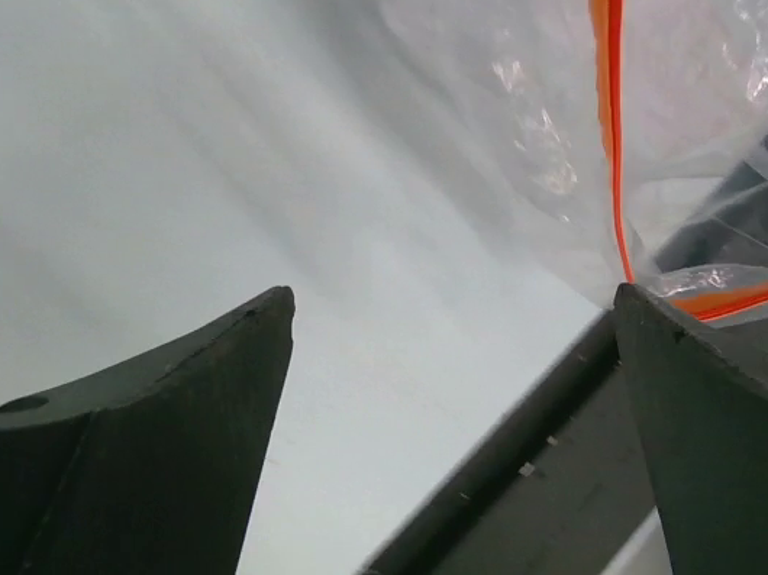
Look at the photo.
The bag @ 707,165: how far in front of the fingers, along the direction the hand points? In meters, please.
roughly 0.223 m
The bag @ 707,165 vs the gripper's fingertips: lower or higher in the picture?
higher
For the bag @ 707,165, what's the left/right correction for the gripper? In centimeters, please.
19.3 cm right
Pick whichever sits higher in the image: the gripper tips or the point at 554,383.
the gripper tips
